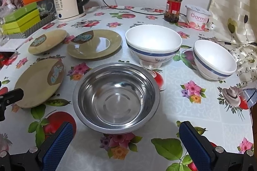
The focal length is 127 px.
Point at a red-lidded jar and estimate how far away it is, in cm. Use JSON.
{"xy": [173, 6], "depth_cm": 40.2}
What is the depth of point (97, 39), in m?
0.345
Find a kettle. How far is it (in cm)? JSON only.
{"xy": [69, 1], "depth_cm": 43.3}
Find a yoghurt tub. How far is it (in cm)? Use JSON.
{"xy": [197, 17], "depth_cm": 38.8}
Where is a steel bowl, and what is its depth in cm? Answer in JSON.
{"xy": [116, 97], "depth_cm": 22.4}
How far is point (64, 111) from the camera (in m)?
0.208
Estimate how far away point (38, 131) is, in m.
0.179
